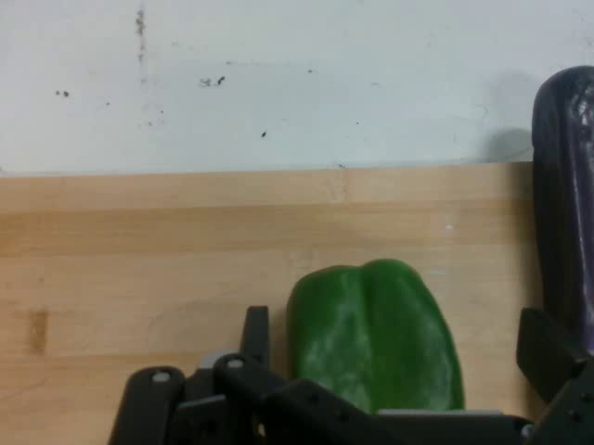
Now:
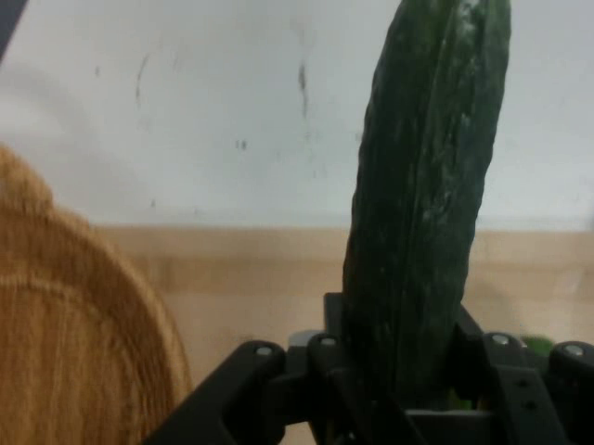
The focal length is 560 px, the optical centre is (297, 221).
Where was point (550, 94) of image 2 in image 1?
[418, 35]
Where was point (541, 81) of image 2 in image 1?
[407, 23]
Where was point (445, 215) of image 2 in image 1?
moved
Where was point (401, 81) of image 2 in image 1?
moved
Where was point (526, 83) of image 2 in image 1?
[391, 26]
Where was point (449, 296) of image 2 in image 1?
moved
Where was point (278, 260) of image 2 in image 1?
[90, 212]
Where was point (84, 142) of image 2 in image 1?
out of view
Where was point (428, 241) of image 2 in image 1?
moved
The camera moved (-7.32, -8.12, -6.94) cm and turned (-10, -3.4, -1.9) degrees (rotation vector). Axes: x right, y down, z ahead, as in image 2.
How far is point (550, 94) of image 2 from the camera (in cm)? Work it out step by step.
In image 1: (418, 35)
Lens distortion: small
Corrected for the turn = (418, 35) rotated by (10, 3.4, 1.9) degrees = (473, -80)
Parallax in y = -80 - 94 = -174 px
Pixels from centre = -80 - 221 = -301 px
Depth = (focal length * move down - pixels from centre * move ahead) / parallax = (560 * (-8.12) - (-301) * (-6.94)) / (-174) = (-4547.2 - 2088.94) / (-174) = -6636.14 / (-174) = 38.1 cm
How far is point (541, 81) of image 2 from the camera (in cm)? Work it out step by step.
In image 1: (407, 23)
Lens distortion: small
Corrected for the turn = (407, 23) rotated by (10, 3.4, 1.9) degrees = (462, -95)
Parallax in y = -95 - 81 = -176 px
Pixels from centre = -95 - 221 = -316 px
Depth = (focal length * move down - pixels from centre * move ahead) / parallax = (560 * (-8.12) - (-316) * (-6.94)) / (-176) = (-4547.2 - 2193.04) / (-176) = -6740.24 / (-176) = 38.3 cm
